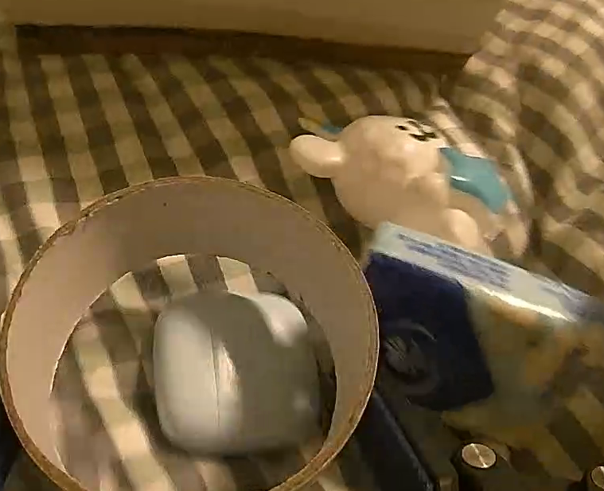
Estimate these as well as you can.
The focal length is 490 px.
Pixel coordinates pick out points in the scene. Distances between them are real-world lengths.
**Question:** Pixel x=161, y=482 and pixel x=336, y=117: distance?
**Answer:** 14.4 cm

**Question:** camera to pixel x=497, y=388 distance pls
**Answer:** 12.5 cm

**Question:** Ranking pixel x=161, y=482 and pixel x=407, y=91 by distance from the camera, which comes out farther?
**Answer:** Pixel x=407, y=91

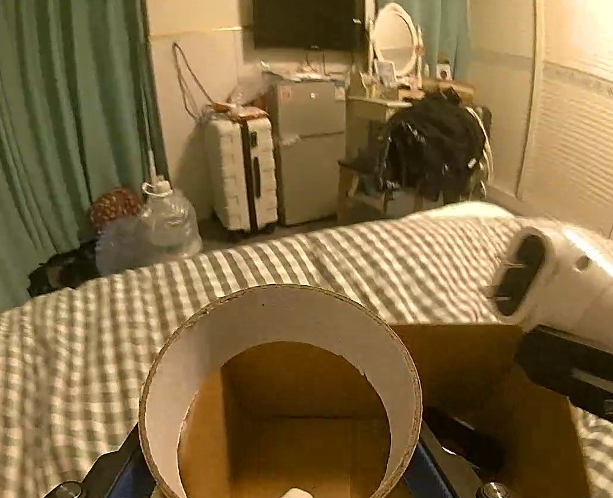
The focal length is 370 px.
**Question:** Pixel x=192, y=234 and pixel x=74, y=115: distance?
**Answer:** 106.9 cm

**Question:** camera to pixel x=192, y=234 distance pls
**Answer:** 156.4 cm

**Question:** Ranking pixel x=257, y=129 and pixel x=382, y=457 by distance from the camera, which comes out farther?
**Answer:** Pixel x=257, y=129

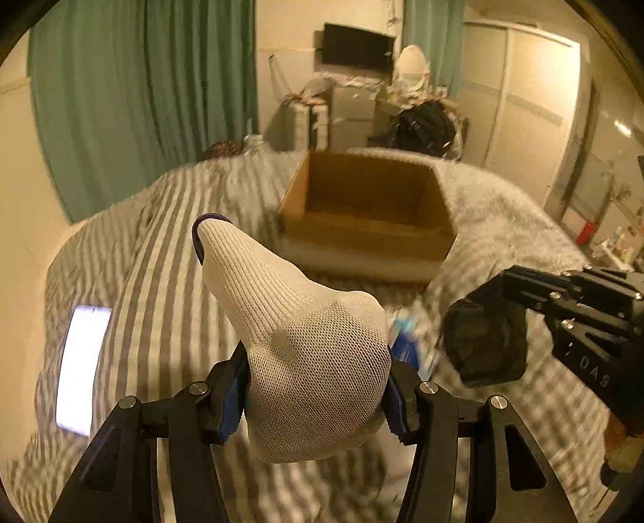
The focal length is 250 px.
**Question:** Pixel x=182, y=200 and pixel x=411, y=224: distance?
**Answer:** 38.3 cm

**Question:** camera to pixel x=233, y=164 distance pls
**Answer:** 52.7 cm

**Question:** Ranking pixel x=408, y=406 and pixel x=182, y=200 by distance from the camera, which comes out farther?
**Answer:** Pixel x=182, y=200

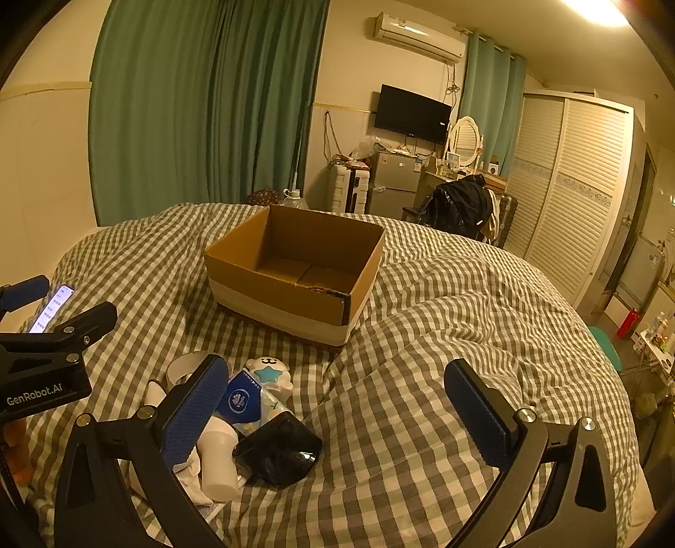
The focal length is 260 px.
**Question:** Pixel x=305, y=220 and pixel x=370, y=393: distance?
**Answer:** 31.8 cm

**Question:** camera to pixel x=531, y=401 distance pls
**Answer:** 27.8 cm

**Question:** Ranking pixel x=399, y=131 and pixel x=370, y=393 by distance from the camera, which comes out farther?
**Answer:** Pixel x=399, y=131

